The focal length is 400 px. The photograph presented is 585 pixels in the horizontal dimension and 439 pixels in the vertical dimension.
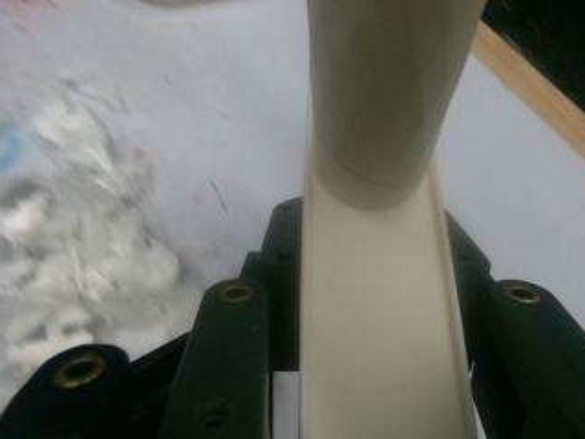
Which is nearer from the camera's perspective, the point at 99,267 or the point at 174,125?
the point at 99,267

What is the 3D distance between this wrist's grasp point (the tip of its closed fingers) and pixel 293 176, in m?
0.144

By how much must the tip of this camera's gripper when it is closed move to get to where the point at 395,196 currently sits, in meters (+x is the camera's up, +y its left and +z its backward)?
(0.012, -0.005, 0.024)

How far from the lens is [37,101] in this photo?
24.4 centimetres

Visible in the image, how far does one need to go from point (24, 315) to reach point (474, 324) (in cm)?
18.9

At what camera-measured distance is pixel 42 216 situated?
207mm

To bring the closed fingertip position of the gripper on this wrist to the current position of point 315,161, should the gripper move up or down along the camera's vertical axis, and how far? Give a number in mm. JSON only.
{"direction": "up", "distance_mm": 20}

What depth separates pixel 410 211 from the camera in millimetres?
85

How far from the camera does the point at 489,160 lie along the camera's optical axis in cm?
29.4

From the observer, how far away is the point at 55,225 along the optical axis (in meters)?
0.206

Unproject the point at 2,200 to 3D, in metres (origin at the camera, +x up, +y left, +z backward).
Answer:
(0.010, 0.143, -0.208)

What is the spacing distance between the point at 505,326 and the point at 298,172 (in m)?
0.199

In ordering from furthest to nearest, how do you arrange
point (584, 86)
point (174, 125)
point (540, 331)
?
point (584, 86) → point (174, 125) → point (540, 331)

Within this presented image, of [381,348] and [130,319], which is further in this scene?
[130,319]

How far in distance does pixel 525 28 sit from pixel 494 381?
191.8 cm

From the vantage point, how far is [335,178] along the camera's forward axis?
0.289ft

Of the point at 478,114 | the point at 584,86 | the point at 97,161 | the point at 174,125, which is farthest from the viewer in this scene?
the point at 584,86

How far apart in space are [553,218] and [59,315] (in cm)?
31.1

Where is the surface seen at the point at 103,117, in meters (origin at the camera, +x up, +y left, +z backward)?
(0.061, 0.112, -0.246)

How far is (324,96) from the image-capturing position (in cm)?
7.5

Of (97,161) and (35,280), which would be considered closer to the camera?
(35,280)

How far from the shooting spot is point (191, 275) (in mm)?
206

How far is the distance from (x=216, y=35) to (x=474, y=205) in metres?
0.227

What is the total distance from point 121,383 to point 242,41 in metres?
0.295

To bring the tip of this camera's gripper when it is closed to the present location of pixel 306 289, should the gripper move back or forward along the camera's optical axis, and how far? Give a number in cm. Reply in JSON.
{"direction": "back", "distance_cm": 3.5}

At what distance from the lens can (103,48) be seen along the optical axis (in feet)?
0.902

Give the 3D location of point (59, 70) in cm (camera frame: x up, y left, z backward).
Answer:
(9.3, 14.4, -25.8)
